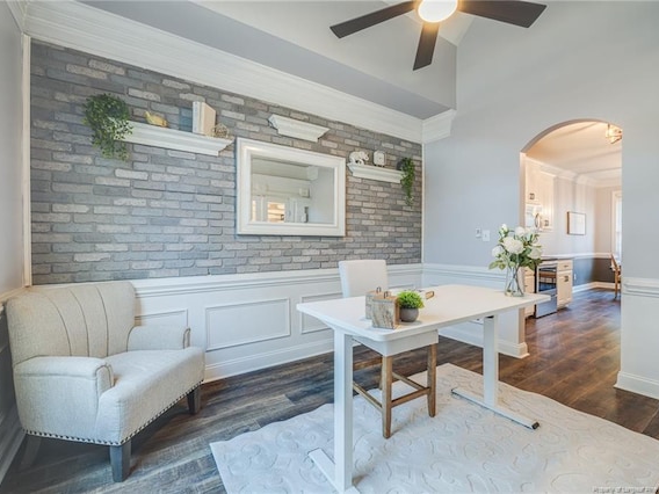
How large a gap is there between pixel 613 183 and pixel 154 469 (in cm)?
936

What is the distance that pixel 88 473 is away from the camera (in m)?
1.62

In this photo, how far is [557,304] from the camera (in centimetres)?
491

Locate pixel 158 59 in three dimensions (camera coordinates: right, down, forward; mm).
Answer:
(-1275, -1407, 2410)

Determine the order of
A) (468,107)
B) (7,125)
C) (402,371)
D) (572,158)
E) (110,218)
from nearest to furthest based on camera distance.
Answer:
(7,125) → (110,218) → (402,371) → (468,107) → (572,158)

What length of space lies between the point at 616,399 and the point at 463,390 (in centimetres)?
111

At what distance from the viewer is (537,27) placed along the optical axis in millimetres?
2843

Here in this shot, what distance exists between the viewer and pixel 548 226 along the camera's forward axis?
5518mm

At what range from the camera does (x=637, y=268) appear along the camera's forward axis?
7.52 feet

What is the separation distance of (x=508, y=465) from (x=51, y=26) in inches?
148

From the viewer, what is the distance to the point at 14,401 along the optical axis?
1860 mm

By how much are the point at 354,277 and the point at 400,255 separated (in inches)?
60.7

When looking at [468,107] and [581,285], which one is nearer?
[468,107]

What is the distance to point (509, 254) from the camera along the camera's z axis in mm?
1987

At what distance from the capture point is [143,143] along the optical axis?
2.35 meters

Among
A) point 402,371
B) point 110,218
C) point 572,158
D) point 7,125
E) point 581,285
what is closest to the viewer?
point 7,125

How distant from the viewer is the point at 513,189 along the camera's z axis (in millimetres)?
3064

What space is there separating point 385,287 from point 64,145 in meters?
2.45

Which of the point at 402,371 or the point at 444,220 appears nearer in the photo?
the point at 402,371

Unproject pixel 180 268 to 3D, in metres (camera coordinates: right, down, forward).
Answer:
(-1.16, 0.17, 2.52)

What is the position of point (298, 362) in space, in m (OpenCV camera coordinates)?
(-0.28, 1.11, 3.00)

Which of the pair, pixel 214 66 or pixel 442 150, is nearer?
pixel 214 66

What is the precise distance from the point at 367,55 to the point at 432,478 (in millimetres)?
3209
